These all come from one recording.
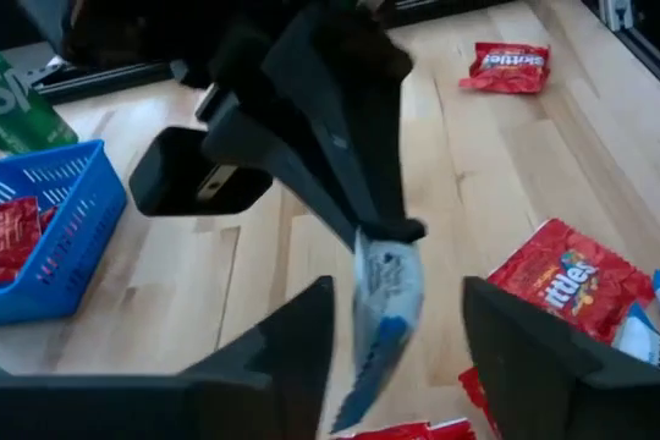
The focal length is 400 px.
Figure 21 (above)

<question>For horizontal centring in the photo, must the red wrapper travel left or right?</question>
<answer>left</answer>
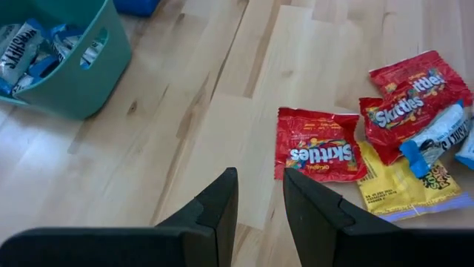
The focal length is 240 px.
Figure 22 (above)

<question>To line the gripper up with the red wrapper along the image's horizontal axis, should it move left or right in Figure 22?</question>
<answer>right</answer>
